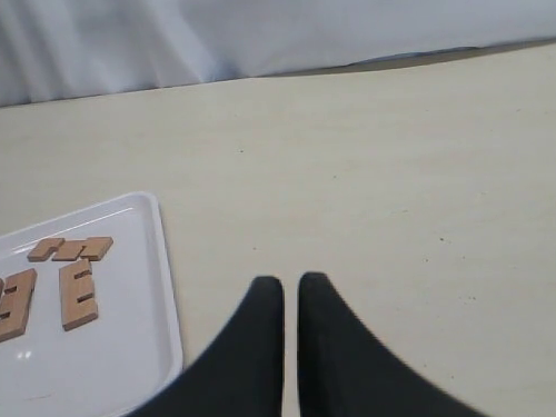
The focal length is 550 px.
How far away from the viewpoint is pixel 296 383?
1.104 ft

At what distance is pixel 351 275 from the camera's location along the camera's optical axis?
39.6 centimetres

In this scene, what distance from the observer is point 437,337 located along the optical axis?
13.35 inches

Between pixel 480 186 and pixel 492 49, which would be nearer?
pixel 480 186

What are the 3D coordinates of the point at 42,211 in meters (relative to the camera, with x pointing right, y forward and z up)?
(-0.247, 0.576, -0.003)

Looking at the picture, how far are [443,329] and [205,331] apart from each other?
0.16 m

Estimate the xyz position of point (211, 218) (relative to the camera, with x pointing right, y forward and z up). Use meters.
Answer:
(-0.060, 0.493, -0.009)

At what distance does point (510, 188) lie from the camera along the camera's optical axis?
0.44 metres

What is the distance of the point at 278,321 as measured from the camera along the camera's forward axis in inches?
3.77

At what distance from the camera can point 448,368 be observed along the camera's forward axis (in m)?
0.32

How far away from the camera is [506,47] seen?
0.65 metres

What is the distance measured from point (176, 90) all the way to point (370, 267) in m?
0.48

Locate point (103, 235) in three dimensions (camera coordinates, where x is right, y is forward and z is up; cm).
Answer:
(-16.3, 51.2, -2.5)

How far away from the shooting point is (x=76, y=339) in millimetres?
406

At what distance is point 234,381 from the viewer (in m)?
0.07

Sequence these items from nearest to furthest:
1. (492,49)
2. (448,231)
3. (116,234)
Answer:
(448,231), (116,234), (492,49)

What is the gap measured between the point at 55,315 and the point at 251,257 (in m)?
0.16

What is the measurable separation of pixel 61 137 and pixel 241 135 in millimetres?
274

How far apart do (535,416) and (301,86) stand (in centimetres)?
48.8

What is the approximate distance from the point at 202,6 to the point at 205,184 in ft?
0.93

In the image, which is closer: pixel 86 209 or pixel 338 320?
pixel 338 320

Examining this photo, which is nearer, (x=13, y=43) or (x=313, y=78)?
(x=313, y=78)

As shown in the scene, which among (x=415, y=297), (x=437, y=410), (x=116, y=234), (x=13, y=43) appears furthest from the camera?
(x=13, y=43)
